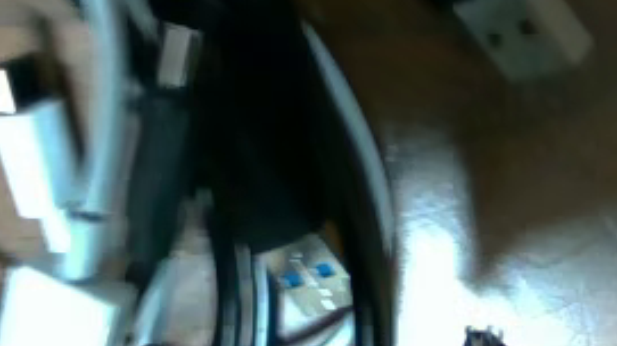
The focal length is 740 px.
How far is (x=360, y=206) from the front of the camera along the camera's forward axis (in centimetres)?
10.6

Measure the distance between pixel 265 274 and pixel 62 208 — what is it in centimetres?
3.2

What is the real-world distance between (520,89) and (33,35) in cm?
7.1

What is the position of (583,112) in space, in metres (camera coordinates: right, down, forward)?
(0.037, -0.008, 0.098)

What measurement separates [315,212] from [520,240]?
1.17 inches

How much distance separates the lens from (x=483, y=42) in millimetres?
96

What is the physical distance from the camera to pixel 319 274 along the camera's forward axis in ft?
0.366

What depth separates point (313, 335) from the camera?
11.8cm

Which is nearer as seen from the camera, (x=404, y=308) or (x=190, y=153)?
(x=190, y=153)

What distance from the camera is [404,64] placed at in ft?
0.329

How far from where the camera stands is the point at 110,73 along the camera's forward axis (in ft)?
0.294

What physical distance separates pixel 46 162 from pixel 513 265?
0.070 m

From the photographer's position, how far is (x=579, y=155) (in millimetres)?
101

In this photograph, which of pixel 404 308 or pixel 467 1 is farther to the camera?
pixel 404 308

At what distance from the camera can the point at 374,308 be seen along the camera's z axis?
11.2 centimetres

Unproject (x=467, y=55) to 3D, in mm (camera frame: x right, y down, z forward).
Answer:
(21, -16, 98)

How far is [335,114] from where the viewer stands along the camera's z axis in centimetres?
10.1

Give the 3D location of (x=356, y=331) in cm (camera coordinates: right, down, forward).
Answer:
(0.7, 2.4, 11.4)

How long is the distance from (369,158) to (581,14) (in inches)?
1.32
